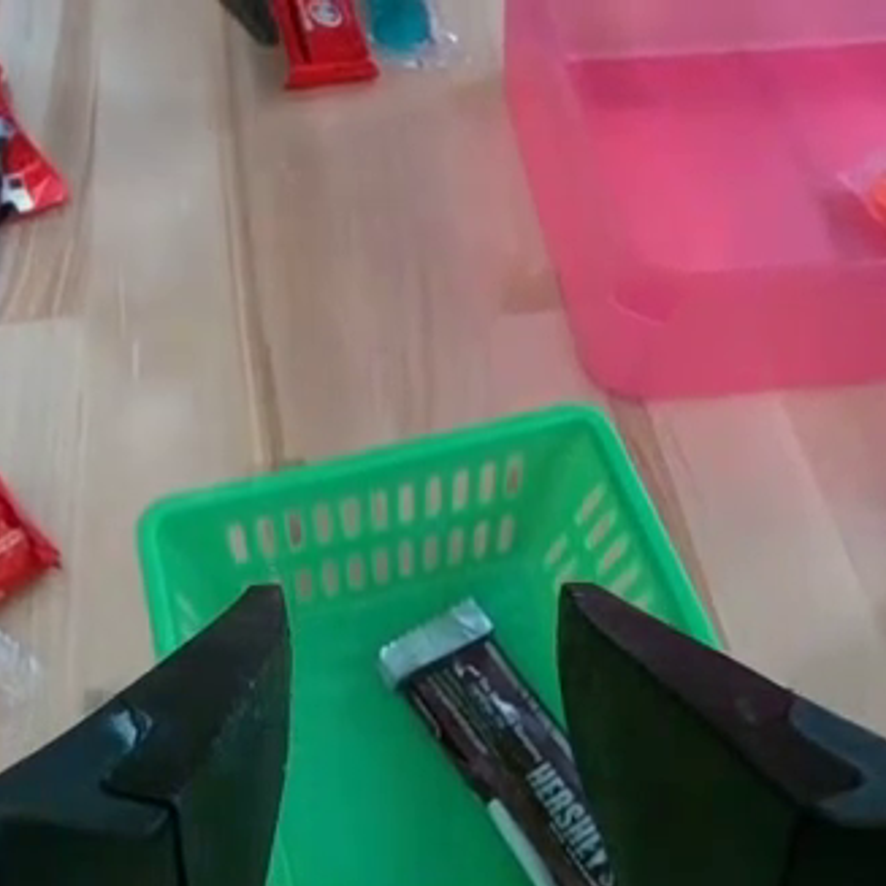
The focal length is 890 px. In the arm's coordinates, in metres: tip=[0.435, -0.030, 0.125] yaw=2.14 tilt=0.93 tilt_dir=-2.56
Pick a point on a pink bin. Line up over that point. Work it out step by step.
Pink bin: at (705, 109)
Spot straight below the gripper: (415, 836)
Gap right in the picture ~ 0.123 m
Gap up in the picture ~ 0.269 m
Picture right, in the arm's axes = (cos(yaw), sin(yaw)) = (cos(2.14), sin(2.14)) = (-0.539, 0.842)
Picture up, in the arm's axes = (-sin(yaw), cos(yaw)) = (-0.842, -0.539)
Move = gap right * picture right + gap up * picture up = 0.123 * (-0.539, 0.842) + 0.269 * (-0.842, -0.539) = (-0.293, -0.041) m
New position = tip + move = (0.435, -0.030) + (-0.293, -0.041) = (0.142, -0.071) m
Length of the move = sqrt((-0.293)**2 + (-0.041)**2) = 0.296 m
Lined up before moving (within 0.02 m)? 0.296 >= 0.02, so no
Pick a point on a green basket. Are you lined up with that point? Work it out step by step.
Green basket: at (489, 513)
Spot straight below the gripper: (415, 836)
Gap right in the picture ~ 0.020 m
Gap up in the picture ~ 0.074 m
Picture right, in the arm's axes = (cos(yaw), sin(yaw)) = (cos(2.14), sin(2.14)) = (-0.539, 0.842)
Picture up, in the arm's axes = (-sin(yaw), cos(yaw)) = (-0.842, -0.539)
Move = gap right * picture right + gap up * picture up = 0.020 * (-0.539, 0.842) + 0.074 * (-0.842, -0.539) = (-0.073, -0.023) m
New position = tip + move = (0.435, -0.030) + (-0.073, -0.023) = (0.362, -0.053) m
Length of the move = sqrt((-0.073)**2 + (-0.023)**2) = 0.077 m
Lined up (within 0.02 m)? 0.077 >= 0.02, so no
